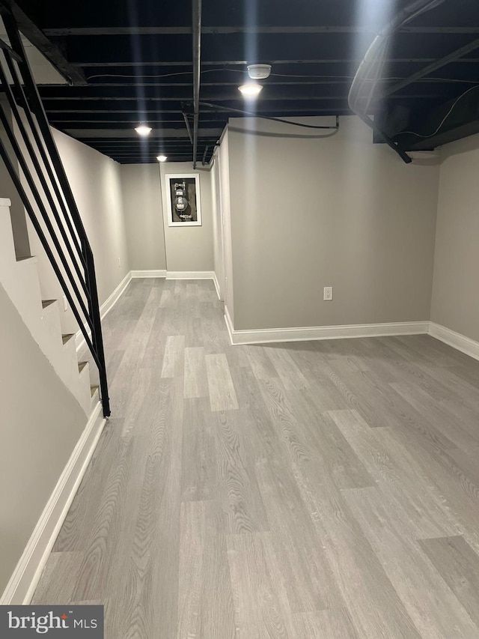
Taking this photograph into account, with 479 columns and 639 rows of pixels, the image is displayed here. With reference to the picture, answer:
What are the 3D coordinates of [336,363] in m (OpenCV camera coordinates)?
(0.81, 0.37, 3.78)

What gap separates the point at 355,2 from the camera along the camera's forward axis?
206 cm

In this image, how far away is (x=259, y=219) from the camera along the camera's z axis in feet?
13.6

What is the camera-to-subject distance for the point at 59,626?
1438 mm

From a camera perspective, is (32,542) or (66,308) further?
(66,308)

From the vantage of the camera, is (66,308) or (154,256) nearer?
(66,308)

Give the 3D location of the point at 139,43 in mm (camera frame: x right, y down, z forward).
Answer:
(-524, -1445, 2355)

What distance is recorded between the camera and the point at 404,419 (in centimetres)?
279

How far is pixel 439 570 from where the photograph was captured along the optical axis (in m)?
1.64

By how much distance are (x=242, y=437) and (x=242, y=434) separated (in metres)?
0.03

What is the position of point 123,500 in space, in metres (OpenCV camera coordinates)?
(-0.54, 0.84, 2.08)

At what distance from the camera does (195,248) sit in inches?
332

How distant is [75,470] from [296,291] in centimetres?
271

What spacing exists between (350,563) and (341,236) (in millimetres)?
3124

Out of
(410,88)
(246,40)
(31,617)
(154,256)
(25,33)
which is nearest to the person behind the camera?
(31,617)

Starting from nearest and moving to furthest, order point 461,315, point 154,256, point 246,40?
point 246,40
point 461,315
point 154,256

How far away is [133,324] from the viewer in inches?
207

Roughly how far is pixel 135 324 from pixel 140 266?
12.4 ft

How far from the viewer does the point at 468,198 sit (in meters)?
3.82

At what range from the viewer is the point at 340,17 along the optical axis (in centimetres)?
209

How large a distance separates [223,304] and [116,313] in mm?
1420

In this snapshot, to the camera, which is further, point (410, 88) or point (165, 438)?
point (410, 88)

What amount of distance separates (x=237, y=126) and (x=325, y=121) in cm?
80
